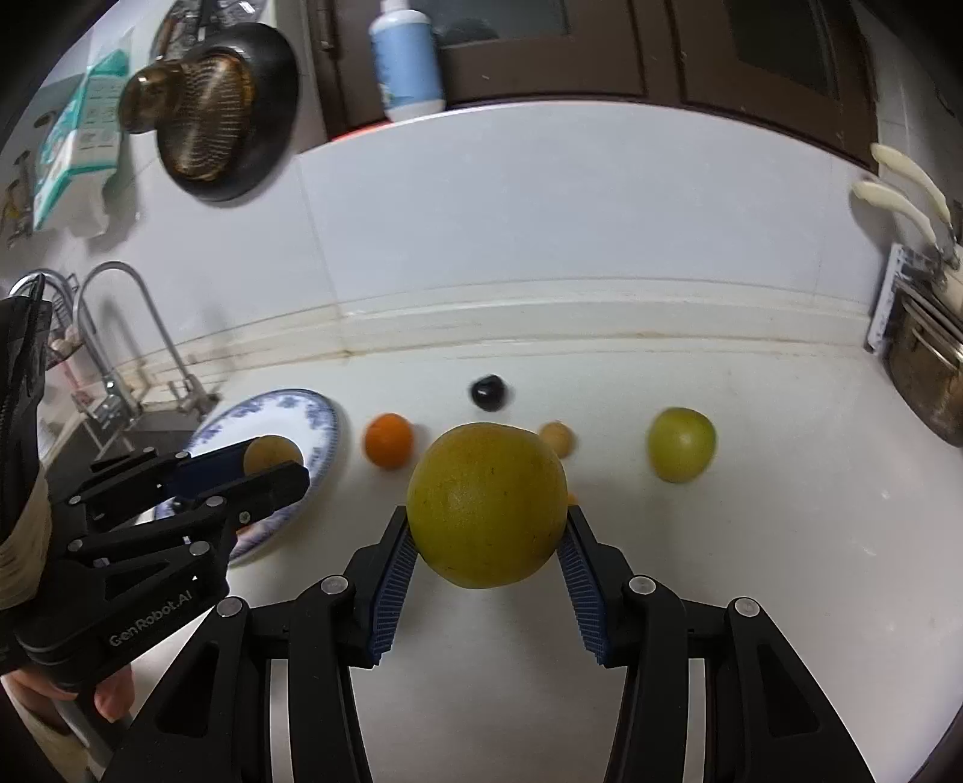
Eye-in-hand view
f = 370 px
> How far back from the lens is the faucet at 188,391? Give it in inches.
14.9
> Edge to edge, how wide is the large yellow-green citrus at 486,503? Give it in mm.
47
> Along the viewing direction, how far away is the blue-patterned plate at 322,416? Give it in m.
0.316
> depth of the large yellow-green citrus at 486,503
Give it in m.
0.092
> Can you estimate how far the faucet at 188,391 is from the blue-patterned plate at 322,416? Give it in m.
0.260
